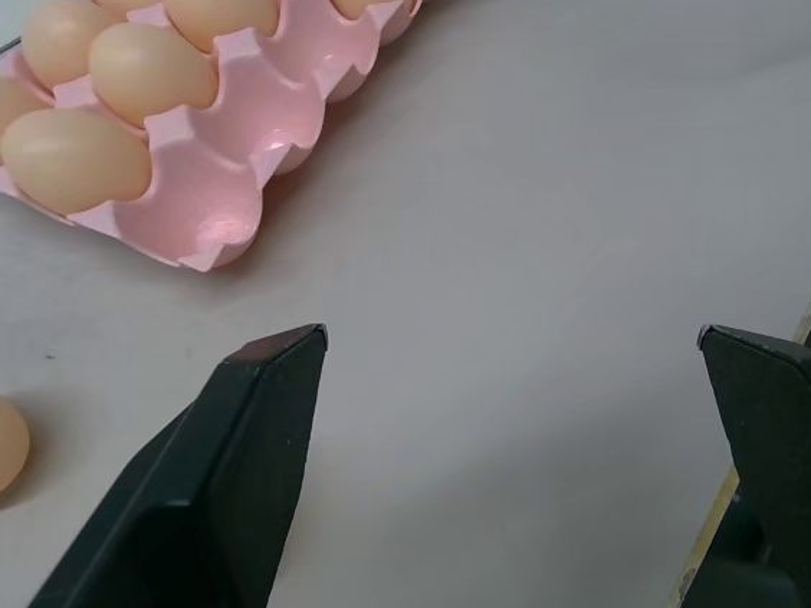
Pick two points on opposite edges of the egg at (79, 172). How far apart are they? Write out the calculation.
Physical span ≈ 3.6 cm
Edges: (64, 109), (88, 208)
Apparent span = √((88 − 64)² + (208 − 109)²) = 102 px
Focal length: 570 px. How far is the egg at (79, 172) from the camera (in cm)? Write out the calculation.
Distance from the camera = focal length × physical span / apparent span = 570 × 3.6 / 102 = 20.1 cm
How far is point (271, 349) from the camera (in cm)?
8.3
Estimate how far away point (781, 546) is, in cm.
7.9
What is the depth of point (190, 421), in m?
0.066
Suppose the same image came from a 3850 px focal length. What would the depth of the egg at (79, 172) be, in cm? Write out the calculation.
Distance from the camera = focal length × physical span / apparent span = 3850 × 3.6 / 102 = 135.9 cm
